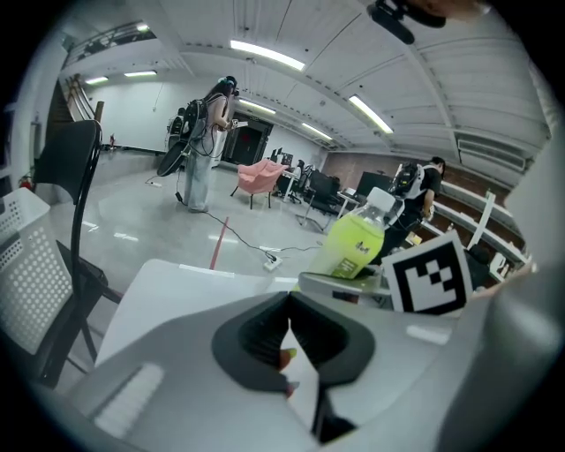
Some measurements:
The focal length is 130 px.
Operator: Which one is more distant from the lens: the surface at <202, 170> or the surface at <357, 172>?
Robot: surface at <357, 172>
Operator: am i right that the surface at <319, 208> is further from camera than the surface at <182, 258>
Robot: Yes.
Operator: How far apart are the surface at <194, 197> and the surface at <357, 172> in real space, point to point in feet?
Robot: 16.1
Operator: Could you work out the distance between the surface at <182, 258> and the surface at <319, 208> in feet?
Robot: 6.1
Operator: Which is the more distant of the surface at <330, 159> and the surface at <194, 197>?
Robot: surface at <330, 159>
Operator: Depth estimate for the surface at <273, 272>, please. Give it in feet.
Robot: 3.4
